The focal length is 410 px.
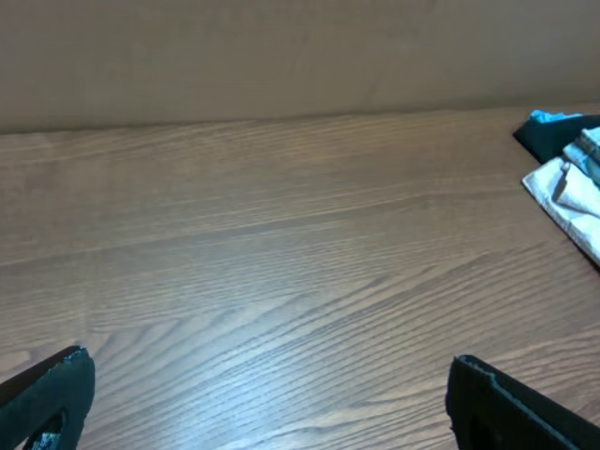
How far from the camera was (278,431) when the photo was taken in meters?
0.364

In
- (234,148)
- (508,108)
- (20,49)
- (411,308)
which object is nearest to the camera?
(20,49)

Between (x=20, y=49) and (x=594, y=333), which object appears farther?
(x=594, y=333)

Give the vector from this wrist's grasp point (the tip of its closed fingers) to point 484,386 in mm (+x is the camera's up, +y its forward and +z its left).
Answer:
(2, -12, -44)

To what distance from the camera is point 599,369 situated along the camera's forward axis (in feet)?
1.642

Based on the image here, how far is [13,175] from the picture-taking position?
0.417 metres

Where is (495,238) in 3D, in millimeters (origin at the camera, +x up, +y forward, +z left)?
(-18, 567, -264)

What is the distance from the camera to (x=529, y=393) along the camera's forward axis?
0.075 meters

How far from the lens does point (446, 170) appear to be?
612 millimetres

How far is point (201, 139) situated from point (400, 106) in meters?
0.322

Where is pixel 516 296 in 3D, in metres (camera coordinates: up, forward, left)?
(-0.090, 0.523, -0.271)

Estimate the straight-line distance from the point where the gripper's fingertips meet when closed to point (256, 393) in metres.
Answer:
0.309

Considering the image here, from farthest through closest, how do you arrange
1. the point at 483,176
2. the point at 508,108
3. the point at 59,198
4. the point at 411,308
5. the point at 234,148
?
the point at 508,108 → the point at 483,176 → the point at 234,148 → the point at 411,308 → the point at 59,198

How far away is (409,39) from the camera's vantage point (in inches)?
20.27

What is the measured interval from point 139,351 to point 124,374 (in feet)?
0.074

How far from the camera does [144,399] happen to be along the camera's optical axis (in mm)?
346

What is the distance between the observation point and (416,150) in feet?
2.023

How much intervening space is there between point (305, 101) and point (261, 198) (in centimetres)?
16.0

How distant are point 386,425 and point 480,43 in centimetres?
50.3

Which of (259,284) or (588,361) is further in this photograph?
(588,361)

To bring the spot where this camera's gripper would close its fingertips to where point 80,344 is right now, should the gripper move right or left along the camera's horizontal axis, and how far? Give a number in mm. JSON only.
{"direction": "left", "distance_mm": 191}

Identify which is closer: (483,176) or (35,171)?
(35,171)

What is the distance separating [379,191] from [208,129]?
0.241 meters

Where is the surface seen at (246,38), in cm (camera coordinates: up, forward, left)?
(19.9, 42.9, 5.7)

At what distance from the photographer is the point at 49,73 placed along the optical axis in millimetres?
391

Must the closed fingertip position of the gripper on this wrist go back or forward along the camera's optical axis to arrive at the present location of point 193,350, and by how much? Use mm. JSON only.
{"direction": "forward", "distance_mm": 284}

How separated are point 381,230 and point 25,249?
0.398m
